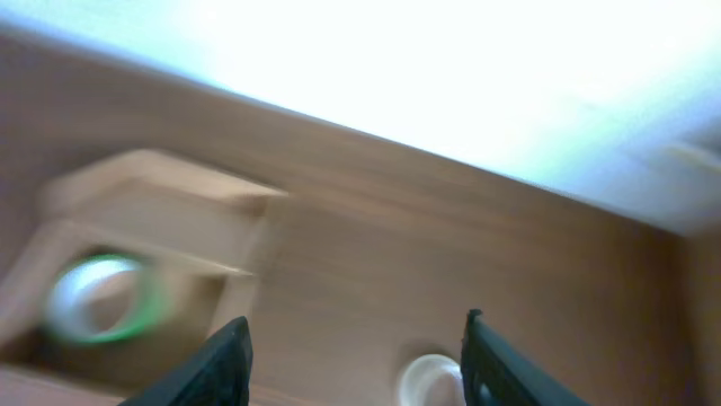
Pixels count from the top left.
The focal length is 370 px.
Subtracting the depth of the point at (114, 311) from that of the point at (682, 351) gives 15.0 centimeters.
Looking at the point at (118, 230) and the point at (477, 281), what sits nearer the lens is the point at (118, 230).
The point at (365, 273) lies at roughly 50.8 centimeters from the camera.
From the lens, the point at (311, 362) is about 44.6 centimeters away.
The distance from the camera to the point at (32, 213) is 44.2 centimeters.
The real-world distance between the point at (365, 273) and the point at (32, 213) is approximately 42.3 centimeters.
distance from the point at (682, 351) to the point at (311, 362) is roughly 58.3 centimeters
